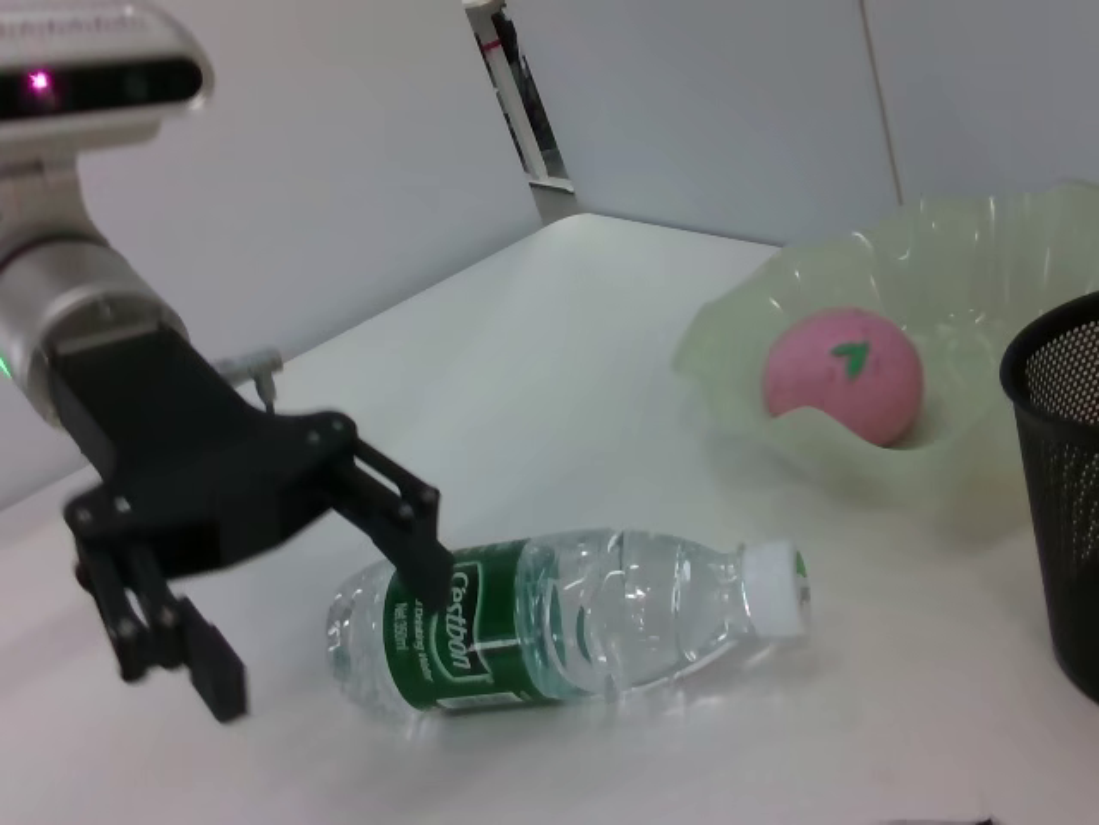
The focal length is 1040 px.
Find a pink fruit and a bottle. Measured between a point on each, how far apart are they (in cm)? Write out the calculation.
Pink fruit: pixel (845, 361), depth ≈ 44.3 cm
Bottle: pixel (562, 617), depth ≈ 36.7 cm
Difference across the image ≈ 15.3 cm
Depth difference = 44.3 - 36.7 = 7.6 cm
Total distance = sqrt(difference across the image^2 + depth difference^2) = sqrt(15.3^2 + 7.6^2) = 17.1 cm
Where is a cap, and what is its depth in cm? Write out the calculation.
Position in the image: (777, 583)
Opposite edges: (775, 542), (775, 636)
Apparent span = 636 - 542 = 94 px
True span ≈ 3.2 cm
Depth = focal length * true span / apparent span = 1040 * 3.2 / 94 = 35.4 cm
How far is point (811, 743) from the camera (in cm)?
34.3
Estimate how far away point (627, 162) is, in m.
0.833
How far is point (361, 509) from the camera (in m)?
0.340
